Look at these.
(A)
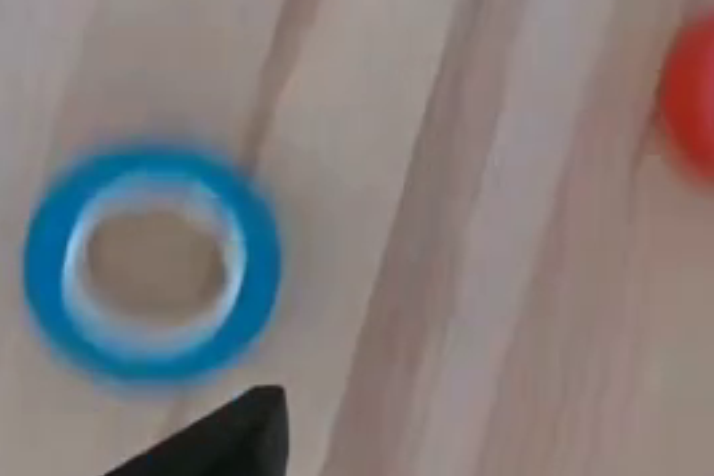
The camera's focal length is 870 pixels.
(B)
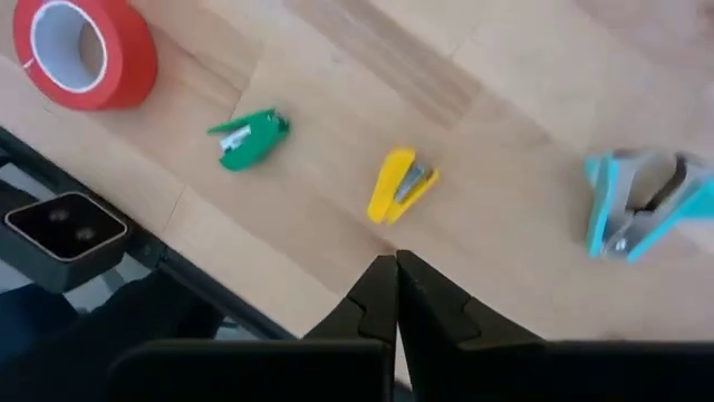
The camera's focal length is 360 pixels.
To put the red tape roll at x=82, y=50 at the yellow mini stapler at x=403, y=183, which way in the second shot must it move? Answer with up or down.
down
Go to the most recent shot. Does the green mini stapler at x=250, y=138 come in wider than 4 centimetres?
no
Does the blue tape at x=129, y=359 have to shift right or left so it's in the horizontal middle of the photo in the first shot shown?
right
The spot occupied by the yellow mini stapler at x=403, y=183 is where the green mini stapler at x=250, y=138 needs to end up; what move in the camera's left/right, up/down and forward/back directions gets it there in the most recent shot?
right: 7.8 centimetres / down: 2.4 centimetres / back: 0.8 centimetres
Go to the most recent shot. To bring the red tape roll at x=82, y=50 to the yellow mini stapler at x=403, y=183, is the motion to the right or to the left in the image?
right
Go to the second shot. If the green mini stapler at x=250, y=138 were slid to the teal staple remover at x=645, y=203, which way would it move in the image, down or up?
down
